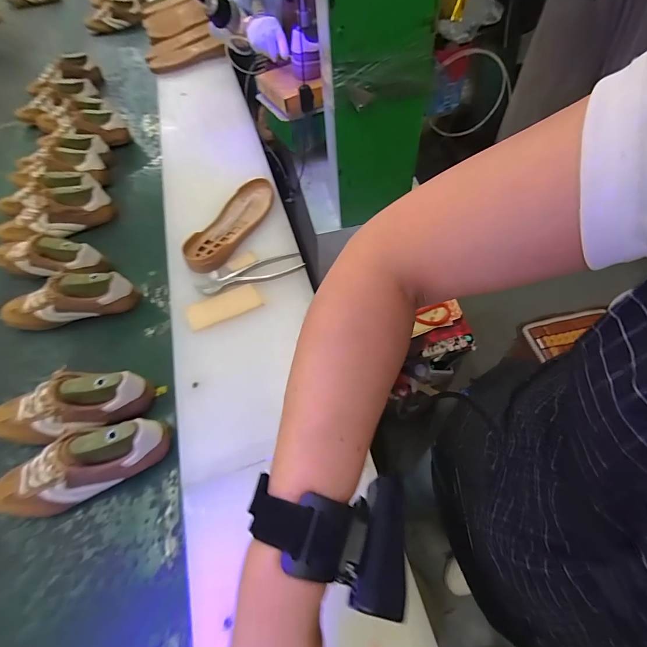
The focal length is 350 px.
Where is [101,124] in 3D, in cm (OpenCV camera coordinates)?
(-62.1, -55.9, 99.0)

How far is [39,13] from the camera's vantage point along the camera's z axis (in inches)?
73.53

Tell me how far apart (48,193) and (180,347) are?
1.793ft

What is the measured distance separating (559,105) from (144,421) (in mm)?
1603

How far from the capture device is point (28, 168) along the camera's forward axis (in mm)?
922

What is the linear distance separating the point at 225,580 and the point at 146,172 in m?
0.97

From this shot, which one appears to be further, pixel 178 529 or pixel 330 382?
pixel 178 529

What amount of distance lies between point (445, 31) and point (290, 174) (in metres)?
0.66

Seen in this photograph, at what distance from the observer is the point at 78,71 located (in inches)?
49.11

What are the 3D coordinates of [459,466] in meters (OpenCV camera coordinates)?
(0.187, 0.195, 0.467)

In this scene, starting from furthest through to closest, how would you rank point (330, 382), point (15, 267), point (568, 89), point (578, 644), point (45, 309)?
point (568, 89)
point (15, 267)
point (45, 309)
point (578, 644)
point (330, 382)

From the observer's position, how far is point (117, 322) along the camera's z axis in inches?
27.76

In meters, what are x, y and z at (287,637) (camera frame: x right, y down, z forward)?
(-0.016, 0.140, 0.157)

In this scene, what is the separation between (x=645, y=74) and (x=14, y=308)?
885 mm

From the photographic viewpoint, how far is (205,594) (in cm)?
39.4

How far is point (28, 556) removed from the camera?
0.49 metres

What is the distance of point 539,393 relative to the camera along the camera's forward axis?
34.6 cm

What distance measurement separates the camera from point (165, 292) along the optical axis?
0.71 meters

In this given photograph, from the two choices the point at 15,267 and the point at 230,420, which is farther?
the point at 15,267

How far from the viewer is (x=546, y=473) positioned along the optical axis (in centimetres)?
28.8

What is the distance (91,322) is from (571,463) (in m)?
0.78

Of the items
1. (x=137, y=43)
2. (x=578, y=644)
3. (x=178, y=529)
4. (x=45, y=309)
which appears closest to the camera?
(x=578, y=644)

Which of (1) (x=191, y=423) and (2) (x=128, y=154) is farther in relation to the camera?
(2) (x=128, y=154)
